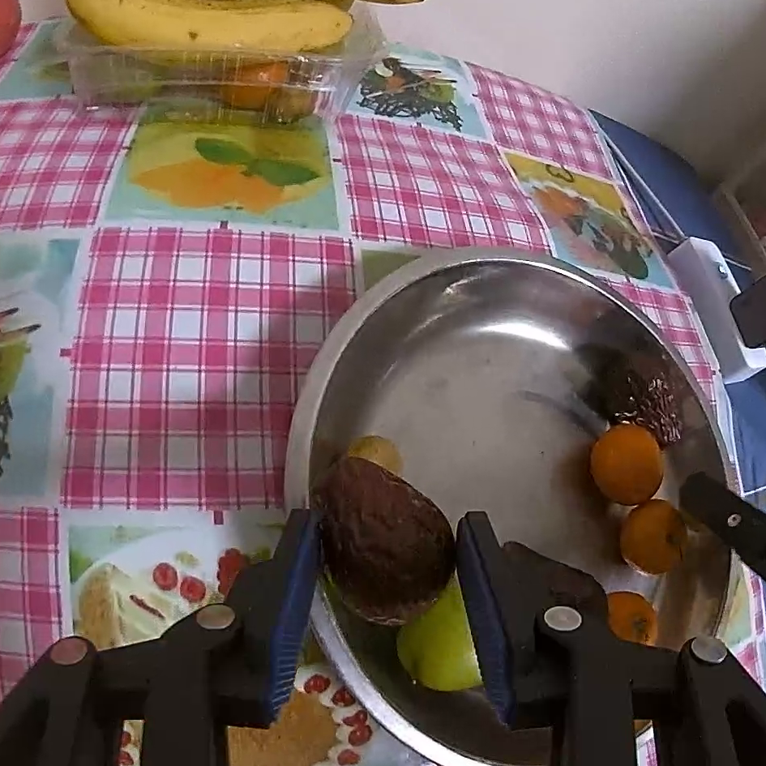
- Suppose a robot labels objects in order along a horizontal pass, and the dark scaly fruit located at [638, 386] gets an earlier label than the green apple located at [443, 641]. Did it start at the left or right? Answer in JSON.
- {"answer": "right"}
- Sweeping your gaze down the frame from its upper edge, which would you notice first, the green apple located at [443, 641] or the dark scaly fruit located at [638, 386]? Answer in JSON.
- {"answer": "the dark scaly fruit"}
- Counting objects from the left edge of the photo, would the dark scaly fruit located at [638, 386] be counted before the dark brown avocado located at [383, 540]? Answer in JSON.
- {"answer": "no"}
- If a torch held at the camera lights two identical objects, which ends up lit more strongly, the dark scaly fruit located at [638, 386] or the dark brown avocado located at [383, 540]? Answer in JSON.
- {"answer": "the dark brown avocado"}
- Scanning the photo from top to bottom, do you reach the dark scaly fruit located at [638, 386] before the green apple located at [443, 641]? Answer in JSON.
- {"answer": "yes"}
